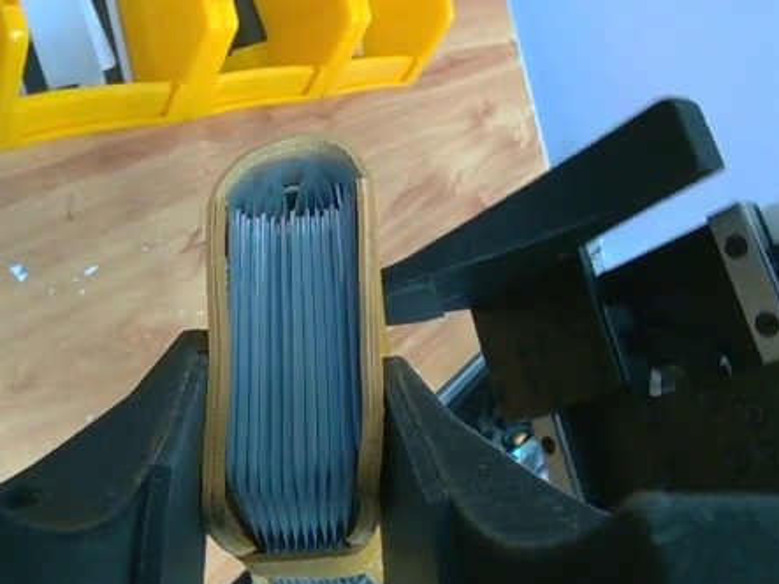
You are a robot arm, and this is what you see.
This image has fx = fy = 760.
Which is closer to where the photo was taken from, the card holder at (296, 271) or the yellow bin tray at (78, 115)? The card holder.
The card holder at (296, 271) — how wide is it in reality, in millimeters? 28 mm.
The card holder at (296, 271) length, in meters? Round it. 0.07 m.
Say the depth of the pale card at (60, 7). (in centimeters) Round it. 40 cm.
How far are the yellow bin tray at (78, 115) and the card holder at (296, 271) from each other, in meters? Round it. 0.28 m.
